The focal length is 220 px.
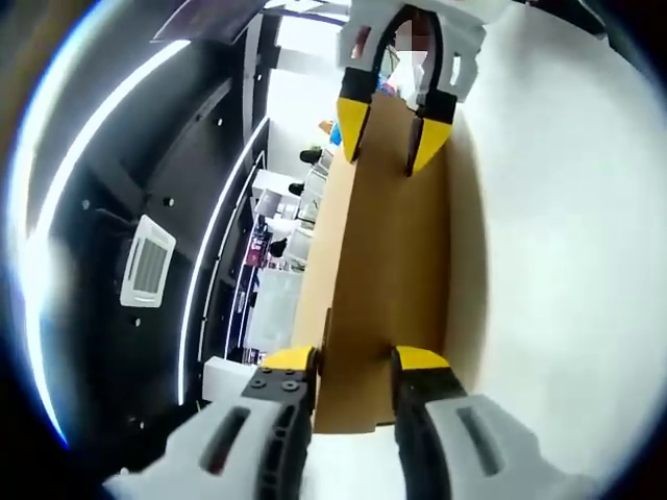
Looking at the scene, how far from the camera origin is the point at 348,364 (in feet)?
0.389

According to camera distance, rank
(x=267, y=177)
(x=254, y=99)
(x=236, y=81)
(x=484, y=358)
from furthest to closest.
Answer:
(x=267, y=177), (x=254, y=99), (x=236, y=81), (x=484, y=358)

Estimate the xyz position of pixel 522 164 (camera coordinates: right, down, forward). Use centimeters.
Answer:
(11.6, -5.9, 10.3)

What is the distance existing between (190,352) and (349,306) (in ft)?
16.167

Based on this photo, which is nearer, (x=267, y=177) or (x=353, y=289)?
(x=353, y=289)

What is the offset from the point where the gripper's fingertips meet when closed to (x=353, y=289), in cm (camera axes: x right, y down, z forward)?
(0.6, -2.9, 0.5)

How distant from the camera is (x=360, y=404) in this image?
11.5cm

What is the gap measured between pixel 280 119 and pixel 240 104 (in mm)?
1280

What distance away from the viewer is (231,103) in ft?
9.846

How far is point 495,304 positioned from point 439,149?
0.509 feet

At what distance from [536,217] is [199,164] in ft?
13.030

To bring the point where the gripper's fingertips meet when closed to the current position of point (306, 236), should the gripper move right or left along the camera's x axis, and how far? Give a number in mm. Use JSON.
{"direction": "left", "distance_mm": 529}

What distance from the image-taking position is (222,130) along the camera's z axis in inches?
122.86

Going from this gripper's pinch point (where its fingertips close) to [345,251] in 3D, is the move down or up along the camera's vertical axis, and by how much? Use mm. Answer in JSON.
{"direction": "up", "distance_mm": 51}

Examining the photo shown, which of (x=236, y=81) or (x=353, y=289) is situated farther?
(x=236, y=81)

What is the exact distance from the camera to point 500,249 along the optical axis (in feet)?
0.381

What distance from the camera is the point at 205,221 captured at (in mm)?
3498

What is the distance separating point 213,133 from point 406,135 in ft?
13.400

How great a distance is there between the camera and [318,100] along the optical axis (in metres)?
3.912

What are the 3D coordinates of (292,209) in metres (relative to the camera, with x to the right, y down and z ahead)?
(-0.976, -0.742, 3.692)

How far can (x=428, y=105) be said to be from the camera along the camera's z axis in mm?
118

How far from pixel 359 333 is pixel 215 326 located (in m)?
5.662

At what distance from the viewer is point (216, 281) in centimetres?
436.9

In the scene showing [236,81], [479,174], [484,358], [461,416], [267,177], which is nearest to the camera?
[461,416]

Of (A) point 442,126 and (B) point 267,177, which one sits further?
(B) point 267,177

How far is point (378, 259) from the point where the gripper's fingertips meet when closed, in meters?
0.053

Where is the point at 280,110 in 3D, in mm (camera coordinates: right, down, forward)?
(-1592, -3332, 4219)
